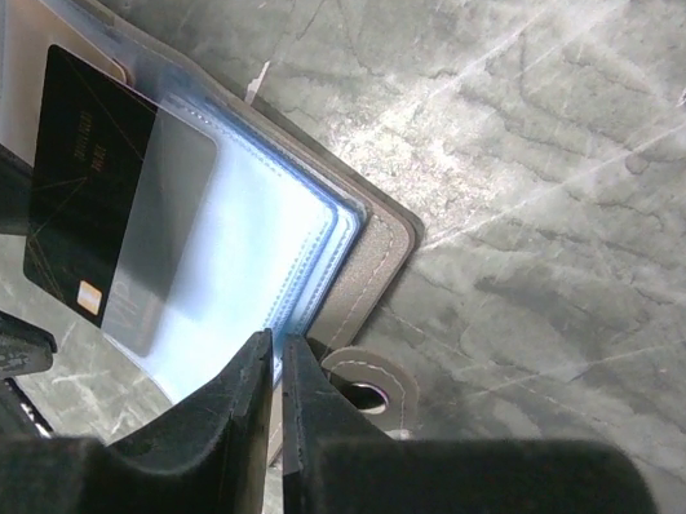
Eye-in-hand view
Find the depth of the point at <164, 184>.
15cm
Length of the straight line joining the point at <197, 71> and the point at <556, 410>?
12cm
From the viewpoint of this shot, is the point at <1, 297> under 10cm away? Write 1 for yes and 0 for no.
0
